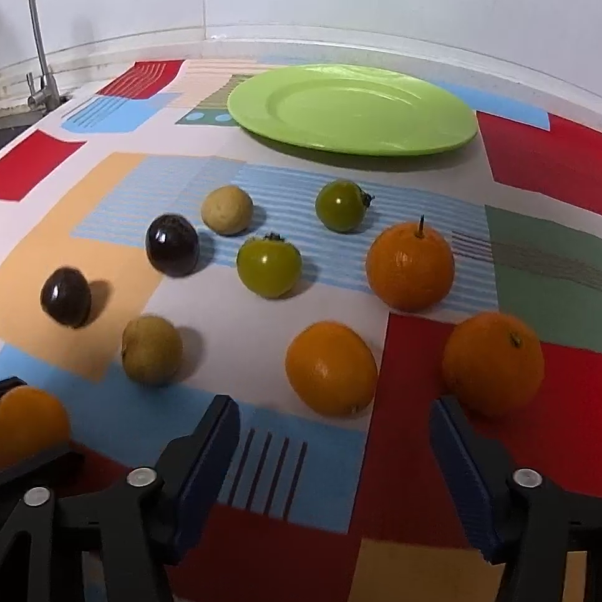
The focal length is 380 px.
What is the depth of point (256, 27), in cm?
37.4
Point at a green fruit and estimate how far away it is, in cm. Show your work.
Pixel: (267, 265)
Edges: (240, 247), (295, 283)
Span in pixels = √((295 − 240)² + (283 − 247)²) = 66 px
Real span ≈ 2.9 cm
Depth = focal length × real span ÷ span in pixels = 380 × 2.9 ÷ 66 = 16.7 cm
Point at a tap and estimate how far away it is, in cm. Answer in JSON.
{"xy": [46, 98], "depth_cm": 36.3}
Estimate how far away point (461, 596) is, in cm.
9.6
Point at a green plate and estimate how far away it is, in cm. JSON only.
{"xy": [327, 107], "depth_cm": 31.7}
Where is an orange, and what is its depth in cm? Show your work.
Pixel: (330, 366)
Edges: (302, 331), (362, 408)
Span in pixels = √((362 − 302)² + (408 − 331)²) = 98 px
Real span ≈ 3.4 cm
Depth = focal length × real span ÷ span in pixels = 380 × 3.4 ÷ 98 = 13.2 cm
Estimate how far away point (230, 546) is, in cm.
10.5
